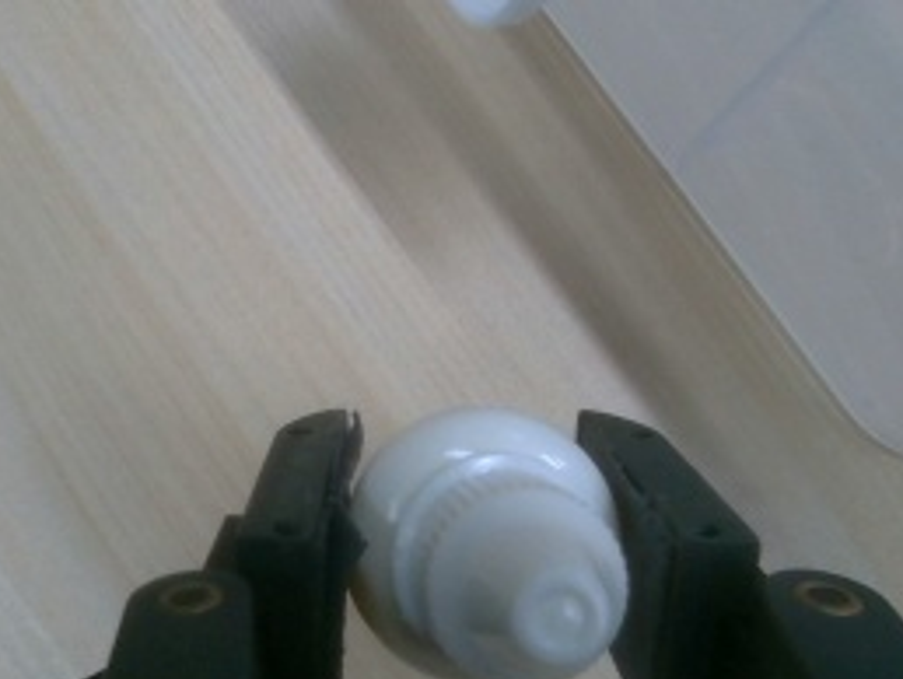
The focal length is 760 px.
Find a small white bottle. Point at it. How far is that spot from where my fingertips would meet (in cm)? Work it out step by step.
Where the fingertips would meet: pixel (450, 464), depth ≈ 11.2 cm
Small white bottle: pixel (491, 561), depth ≈ 7.0 cm
Ahead = object depth - fingertip depth = 7.0 - 11.2 = -4.2 cm
Right of the fingertips ≈ 0.1 cm
Down from the fingertips ≈ 0.7 cm
Total distance = sqrt(ahead^2 + right^2 + down^2) = sqrt((-4.2)^2 + 0.1^2 + 0.7^2) = 4.3 cm
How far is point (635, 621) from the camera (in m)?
0.081
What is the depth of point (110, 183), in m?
0.160
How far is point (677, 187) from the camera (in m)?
0.166
